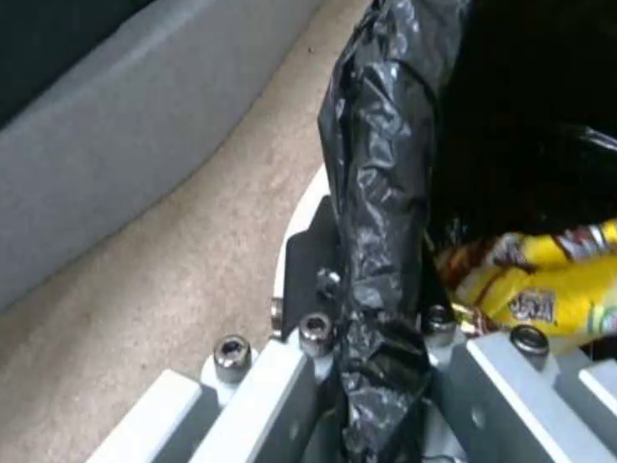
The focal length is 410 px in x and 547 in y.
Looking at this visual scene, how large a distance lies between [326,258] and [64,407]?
16.23 inches

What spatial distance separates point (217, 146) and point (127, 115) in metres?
0.157

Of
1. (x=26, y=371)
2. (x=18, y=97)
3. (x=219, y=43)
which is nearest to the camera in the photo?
(x=18, y=97)

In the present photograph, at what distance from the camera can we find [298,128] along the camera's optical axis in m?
0.602

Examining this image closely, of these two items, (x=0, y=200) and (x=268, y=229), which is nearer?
(x=0, y=200)

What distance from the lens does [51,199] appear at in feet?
1.462

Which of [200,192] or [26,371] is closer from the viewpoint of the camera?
[26,371]

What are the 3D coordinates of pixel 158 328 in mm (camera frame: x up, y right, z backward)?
(-83, -171, -458)

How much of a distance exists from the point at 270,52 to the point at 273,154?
136 millimetres

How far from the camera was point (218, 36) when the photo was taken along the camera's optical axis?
20.38 inches

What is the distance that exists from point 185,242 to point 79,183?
0.132 metres

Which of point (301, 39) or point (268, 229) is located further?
point (301, 39)

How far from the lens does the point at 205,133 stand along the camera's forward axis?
22.22 inches

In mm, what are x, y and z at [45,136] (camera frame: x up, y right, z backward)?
(74, -273, -410)

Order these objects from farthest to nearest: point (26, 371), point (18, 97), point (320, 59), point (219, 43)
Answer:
point (320, 59), point (219, 43), point (26, 371), point (18, 97)

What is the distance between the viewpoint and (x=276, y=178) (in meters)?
0.559

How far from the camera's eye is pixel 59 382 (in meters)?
0.436

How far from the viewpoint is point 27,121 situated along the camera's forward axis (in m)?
0.393

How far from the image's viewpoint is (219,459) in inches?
2.91

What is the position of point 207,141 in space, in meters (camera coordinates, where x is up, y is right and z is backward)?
(0.095, -0.144, -0.573)

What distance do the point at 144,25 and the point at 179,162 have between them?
142mm

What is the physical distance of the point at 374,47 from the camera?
0.115 m

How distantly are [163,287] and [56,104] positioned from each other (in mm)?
188
